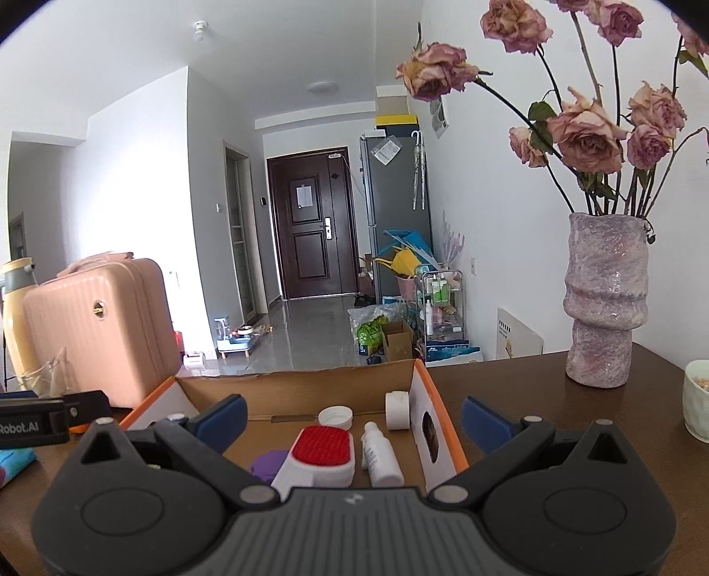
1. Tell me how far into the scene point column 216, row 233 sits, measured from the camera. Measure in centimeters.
Around 288.8 cm.
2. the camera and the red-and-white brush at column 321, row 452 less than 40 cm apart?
Yes.
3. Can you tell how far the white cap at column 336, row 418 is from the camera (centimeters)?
Around 38.0 cm.
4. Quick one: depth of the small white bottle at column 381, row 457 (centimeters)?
Around 28.5 cm.
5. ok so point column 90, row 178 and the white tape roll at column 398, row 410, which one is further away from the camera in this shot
Point column 90, row 178.
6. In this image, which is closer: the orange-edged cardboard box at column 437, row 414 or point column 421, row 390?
The orange-edged cardboard box at column 437, row 414.
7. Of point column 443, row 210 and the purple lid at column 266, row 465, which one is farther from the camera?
Point column 443, row 210.
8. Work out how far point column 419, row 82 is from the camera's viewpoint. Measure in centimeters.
Around 23.6 cm.
